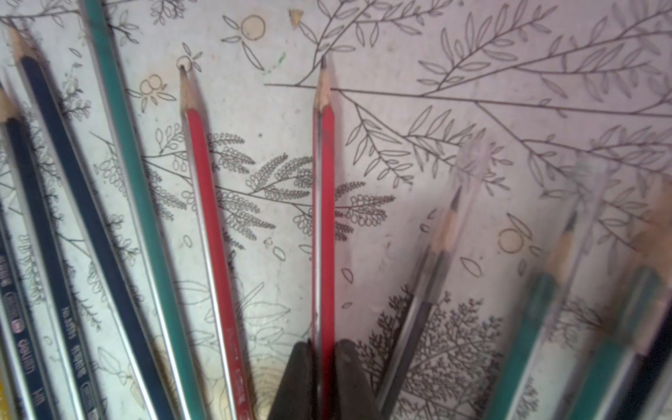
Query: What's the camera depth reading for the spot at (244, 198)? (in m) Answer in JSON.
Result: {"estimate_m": 0.102}
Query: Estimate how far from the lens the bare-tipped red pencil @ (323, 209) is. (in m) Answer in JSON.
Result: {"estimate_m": 0.096}
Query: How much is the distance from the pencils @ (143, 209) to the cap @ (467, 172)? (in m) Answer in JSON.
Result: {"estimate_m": 0.111}
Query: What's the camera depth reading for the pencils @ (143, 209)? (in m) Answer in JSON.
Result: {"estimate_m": 0.101}
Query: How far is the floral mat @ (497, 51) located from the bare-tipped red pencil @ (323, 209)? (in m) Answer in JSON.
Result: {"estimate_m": 0.071}
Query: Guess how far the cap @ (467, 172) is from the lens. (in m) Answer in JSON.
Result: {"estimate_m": 0.096}
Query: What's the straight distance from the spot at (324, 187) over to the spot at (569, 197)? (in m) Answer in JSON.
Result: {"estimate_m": 0.076}
